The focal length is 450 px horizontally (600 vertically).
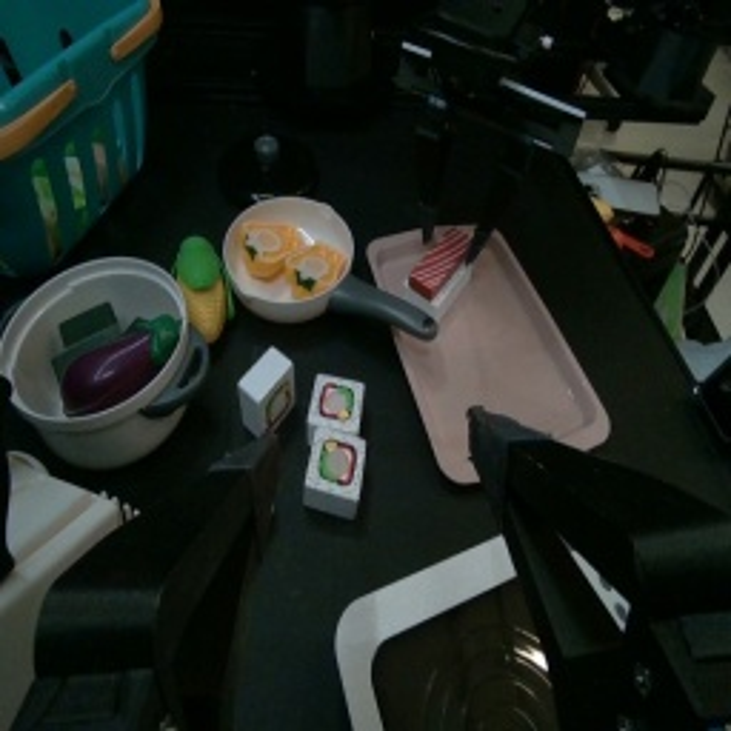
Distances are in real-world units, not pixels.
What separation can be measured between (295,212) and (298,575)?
278 mm

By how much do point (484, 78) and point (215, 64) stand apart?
0.46 meters

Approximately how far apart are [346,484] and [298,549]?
4.9 centimetres

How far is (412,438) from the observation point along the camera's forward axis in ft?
1.23

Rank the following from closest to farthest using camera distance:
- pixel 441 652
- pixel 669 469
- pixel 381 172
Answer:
pixel 441 652 → pixel 669 469 → pixel 381 172

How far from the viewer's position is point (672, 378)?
1.413 feet

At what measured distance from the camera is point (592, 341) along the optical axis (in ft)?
1.47

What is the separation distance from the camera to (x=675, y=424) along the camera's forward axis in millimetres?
403

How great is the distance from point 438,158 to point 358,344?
0.14 meters

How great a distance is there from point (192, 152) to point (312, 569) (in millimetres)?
421

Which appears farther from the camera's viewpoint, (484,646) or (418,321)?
(418,321)

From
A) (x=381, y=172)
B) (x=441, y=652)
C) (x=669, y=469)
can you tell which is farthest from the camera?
(x=381, y=172)

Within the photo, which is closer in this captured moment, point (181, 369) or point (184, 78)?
point (181, 369)

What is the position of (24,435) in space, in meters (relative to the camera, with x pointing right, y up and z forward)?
(-0.269, -0.039, 0.347)

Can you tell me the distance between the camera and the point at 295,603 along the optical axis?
0.997ft

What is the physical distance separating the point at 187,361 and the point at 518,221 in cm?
39.7

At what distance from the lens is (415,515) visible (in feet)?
1.12

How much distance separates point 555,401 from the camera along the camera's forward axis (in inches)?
15.91

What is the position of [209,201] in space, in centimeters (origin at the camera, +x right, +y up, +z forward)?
(-17.7, 14.2, 50.3)

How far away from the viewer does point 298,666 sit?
0.28 metres

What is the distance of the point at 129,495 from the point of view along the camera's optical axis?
33.4cm

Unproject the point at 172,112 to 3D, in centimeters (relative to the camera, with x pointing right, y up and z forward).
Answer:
(-25.6, 25.3, 58.5)

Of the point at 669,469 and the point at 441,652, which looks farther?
the point at 669,469
